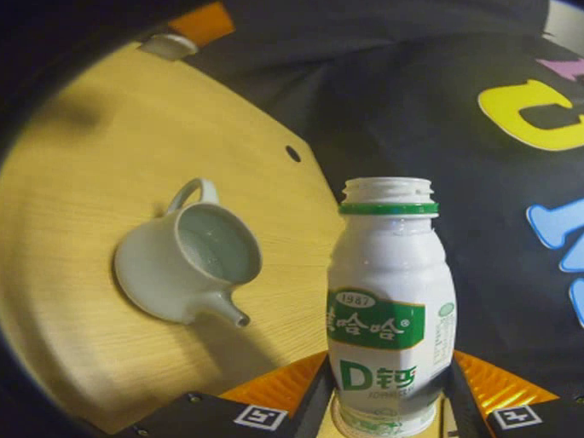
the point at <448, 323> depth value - 9.1 centimeters
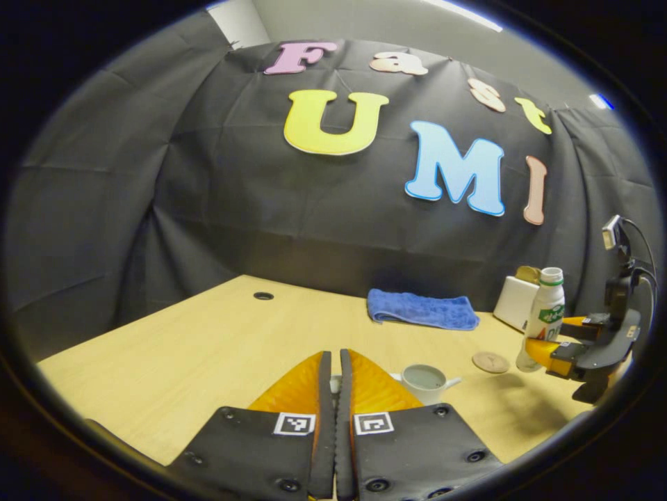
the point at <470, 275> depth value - 65.2 centimeters
